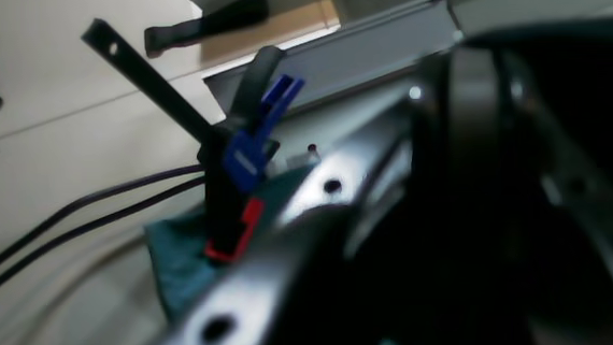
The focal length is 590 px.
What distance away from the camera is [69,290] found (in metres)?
0.561

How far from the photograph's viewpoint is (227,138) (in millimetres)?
465

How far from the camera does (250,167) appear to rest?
0.490 meters

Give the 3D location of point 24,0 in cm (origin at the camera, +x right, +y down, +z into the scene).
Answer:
(-28.9, -18.7, 72.3)

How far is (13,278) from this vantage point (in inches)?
22.86

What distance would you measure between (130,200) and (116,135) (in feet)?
0.236

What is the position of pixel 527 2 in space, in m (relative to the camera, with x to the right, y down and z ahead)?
(0.213, -0.167, 0.533)

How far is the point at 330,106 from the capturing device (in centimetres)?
56.4

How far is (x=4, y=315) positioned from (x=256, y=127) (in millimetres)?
264

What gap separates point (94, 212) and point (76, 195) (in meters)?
0.027

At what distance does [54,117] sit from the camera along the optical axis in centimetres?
64.3

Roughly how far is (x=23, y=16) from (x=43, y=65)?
2.99 inches

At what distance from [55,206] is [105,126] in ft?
0.274

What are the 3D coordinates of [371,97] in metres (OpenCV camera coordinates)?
(0.063, -0.072, 0.556)

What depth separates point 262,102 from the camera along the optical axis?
1.679 ft

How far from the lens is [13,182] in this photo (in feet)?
2.050

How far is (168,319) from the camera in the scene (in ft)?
1.705

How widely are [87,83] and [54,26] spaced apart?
9.1cm
